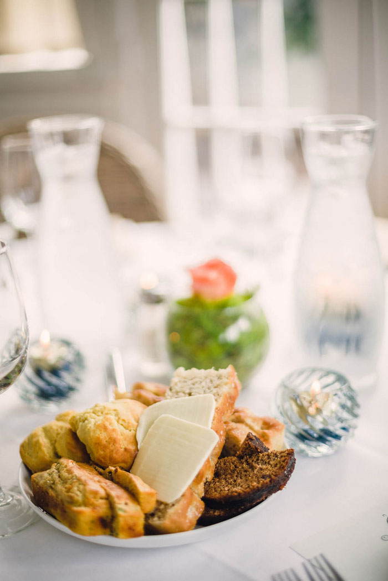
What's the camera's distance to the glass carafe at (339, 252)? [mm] 772 mm
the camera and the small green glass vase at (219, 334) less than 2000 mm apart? Yes
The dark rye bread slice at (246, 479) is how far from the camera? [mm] 574 mm
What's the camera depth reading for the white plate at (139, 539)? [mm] 543 mm
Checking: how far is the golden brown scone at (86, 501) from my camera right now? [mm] 546 mm
